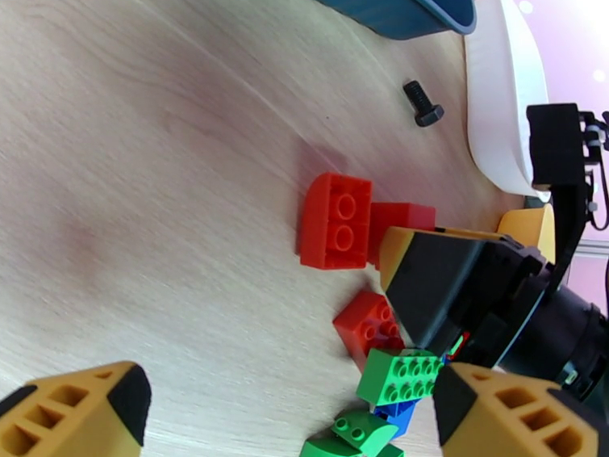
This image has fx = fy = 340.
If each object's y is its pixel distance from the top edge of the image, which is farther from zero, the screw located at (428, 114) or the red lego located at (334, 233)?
The red lego
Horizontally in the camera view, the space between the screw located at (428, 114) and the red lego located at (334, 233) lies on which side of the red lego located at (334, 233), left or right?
Right
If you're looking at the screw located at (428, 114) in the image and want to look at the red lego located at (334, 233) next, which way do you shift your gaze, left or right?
Left
